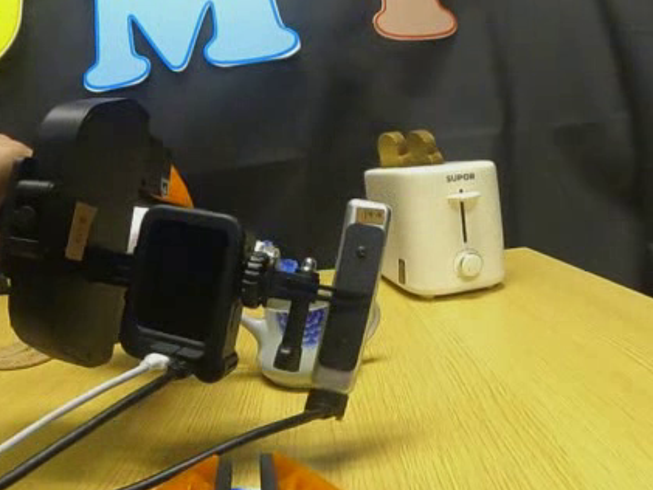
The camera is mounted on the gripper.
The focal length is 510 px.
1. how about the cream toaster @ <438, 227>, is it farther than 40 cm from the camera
yes
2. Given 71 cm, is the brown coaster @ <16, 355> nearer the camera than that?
yes
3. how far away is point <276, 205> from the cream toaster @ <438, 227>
~29.5 cm
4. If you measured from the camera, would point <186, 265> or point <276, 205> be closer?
Point <186, 265> is nearer.
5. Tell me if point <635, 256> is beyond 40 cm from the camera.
yes
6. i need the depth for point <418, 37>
Point <418, 37> sits about 73.9 cm away.
